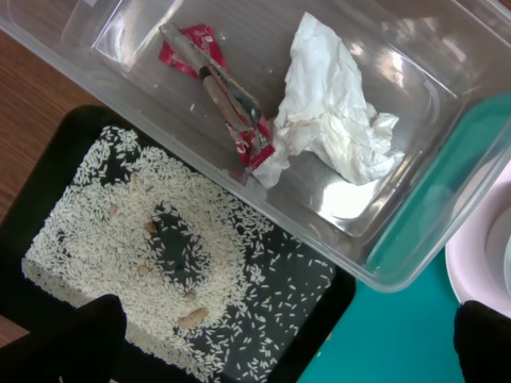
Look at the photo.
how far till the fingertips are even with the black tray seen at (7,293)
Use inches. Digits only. 6.2
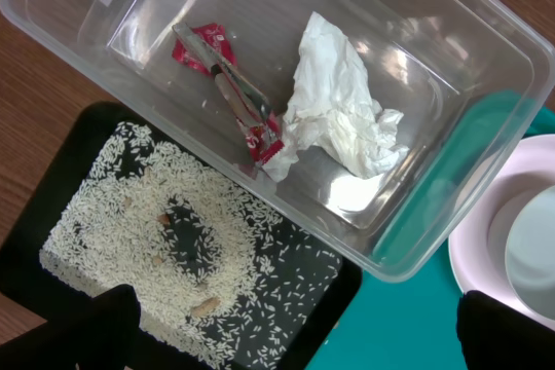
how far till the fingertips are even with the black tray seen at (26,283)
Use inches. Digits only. 6.6
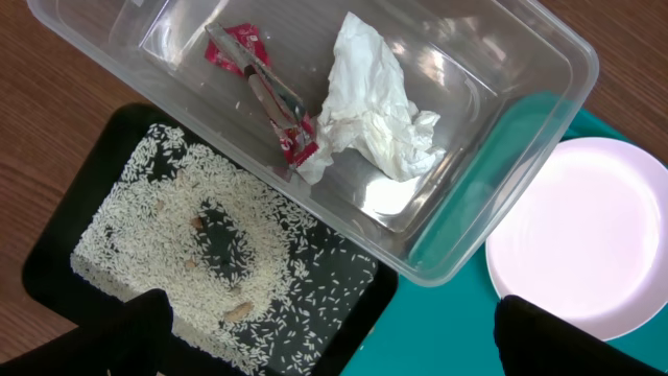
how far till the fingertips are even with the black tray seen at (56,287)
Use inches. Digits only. 6.2
